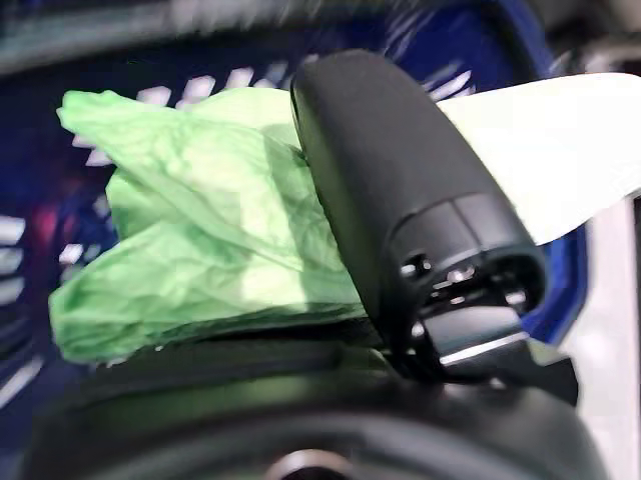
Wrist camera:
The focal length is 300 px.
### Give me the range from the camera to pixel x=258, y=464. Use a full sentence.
The photo places pixel x=258, y=464 at a depth of 4.1cm.

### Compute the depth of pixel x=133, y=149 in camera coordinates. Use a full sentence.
From the lens, pixel x=133, y=149 is about 8.9cm away.

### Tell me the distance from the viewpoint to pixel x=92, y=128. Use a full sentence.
Measured from the camera, pixel x=92, y=128 is 8.7cm away.

